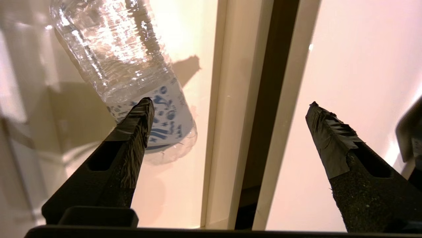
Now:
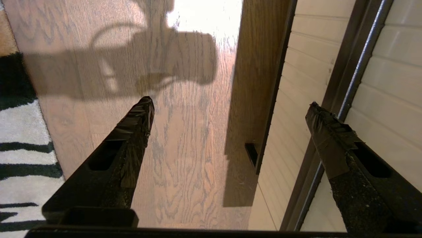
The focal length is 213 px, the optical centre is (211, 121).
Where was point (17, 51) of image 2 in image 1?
out of view
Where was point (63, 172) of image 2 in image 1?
out of view
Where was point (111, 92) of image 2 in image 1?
[14, 121]
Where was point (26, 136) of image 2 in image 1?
out of view
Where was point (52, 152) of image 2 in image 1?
out of view
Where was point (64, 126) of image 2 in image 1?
out of view
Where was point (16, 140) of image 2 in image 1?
out of view
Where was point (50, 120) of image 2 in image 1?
out of view
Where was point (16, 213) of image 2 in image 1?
out of view
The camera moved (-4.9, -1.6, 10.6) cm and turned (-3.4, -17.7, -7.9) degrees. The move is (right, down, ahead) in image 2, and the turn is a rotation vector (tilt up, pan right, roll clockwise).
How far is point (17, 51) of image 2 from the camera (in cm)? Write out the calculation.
Match in image 1: out of view, so can't triangulate
Depth ≈ 37.7 cm
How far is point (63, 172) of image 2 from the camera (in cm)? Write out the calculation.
Match in image 1: out of view, so can't triangulate
Depth ≈ 50.3 cm
